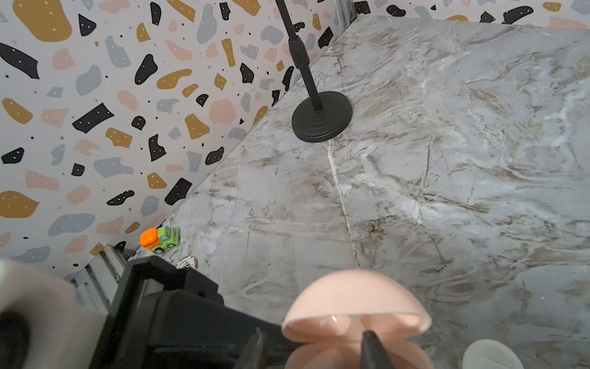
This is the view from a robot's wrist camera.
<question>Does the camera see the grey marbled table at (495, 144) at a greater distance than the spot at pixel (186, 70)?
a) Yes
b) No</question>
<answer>b)</answer>
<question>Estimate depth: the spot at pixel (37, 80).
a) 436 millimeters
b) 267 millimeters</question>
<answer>a)</answer>
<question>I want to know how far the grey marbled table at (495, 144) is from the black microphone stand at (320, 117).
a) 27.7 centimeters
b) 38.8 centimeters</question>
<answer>a)</answer>
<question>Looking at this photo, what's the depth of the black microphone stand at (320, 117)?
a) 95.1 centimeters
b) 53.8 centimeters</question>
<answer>b)</answer>
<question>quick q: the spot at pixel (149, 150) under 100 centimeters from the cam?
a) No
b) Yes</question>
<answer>b)</answer>
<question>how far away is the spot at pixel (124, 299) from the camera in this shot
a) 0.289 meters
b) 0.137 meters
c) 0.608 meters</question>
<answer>b)</answer>
